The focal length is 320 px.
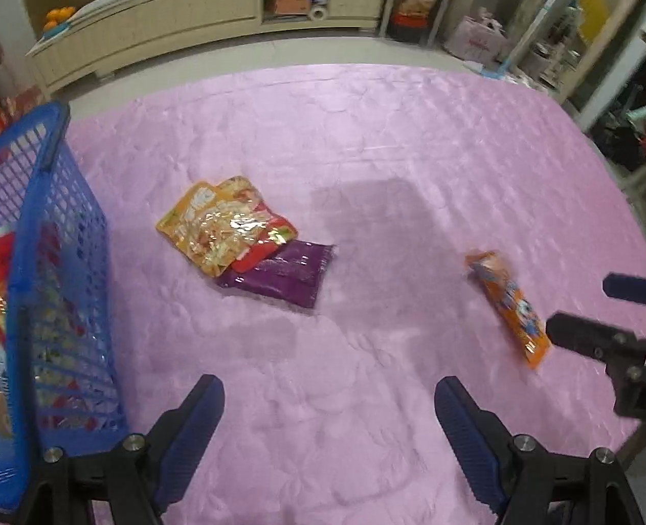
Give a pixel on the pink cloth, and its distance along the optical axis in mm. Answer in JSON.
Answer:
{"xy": [374, 154], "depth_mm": 298}

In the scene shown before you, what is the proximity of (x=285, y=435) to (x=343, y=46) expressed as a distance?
1.514m

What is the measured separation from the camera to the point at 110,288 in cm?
21.4

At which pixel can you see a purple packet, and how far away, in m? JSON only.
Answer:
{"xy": [285, 272], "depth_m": 0.226}

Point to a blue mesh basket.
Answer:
(37, 277)

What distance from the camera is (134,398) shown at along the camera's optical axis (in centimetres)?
18.1

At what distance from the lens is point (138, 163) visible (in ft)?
0.897

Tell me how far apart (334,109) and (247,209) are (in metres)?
0.173

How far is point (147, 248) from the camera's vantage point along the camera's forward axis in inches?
9.17

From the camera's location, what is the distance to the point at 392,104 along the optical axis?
1.122 feet

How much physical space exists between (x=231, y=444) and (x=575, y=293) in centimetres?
34.9

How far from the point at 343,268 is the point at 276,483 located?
0.164 metres

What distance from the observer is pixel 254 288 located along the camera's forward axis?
0.732ft

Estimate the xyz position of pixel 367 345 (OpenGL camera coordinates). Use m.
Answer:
(0.032, -0.058, -0.215)

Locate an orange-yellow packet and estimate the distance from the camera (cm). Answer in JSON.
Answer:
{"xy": [226, 223], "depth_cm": 23.5}

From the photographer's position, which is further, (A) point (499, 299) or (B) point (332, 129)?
(B) point (332, 129)

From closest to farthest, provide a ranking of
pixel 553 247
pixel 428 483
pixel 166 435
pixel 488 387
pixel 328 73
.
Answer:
pixel 166 435 → pixel 428 483 → pixel 488 387 → pixel 553 247 → pixel 328 73

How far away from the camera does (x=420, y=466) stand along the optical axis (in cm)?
17.8

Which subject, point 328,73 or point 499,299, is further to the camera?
point 328,73

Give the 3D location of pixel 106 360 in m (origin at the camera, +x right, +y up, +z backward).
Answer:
(-0.149, -0.063, -0.169)

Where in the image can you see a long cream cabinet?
[200,11]

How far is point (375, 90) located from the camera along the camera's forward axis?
0.352 metres
